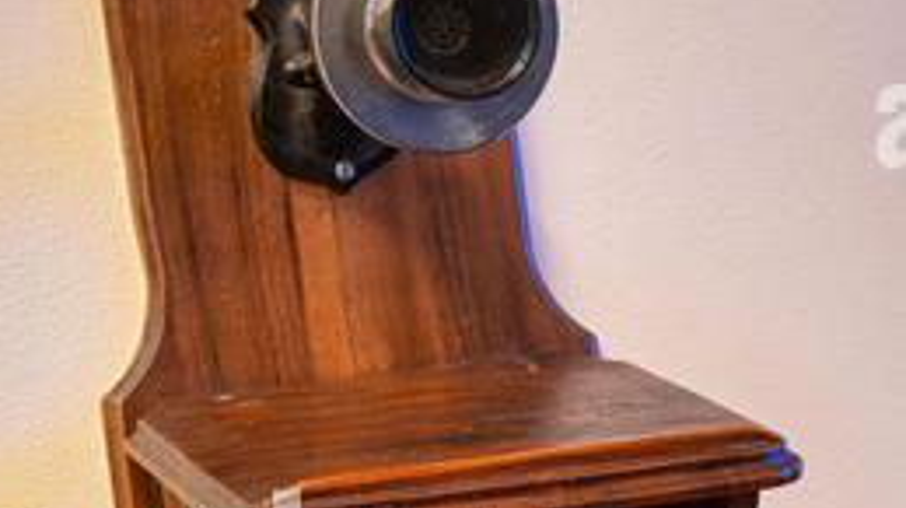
What depth does the camera see the wooden shelf on telephone at (456, 443) at, in feet?
=> 3.5
From the chrome trim ring at (369, 43), how far is the wooden shelf on telephone at (456, 443), in feet?
=> 0.5
Say which is nearer to the lens: the chrome trim ring at (369, 43) or pixel (603, 254).
=> chrome trim ring at (369, 43)
For the log: distance between pixel (666, 33) and pixel (134, 310), in feet?
=> 0.9
Can you measure pixel (33, 436) to pixel (603, 254), in feet?
=> 0.9
Camera distance of pixel (666, 33), in feet?
=> 4.2
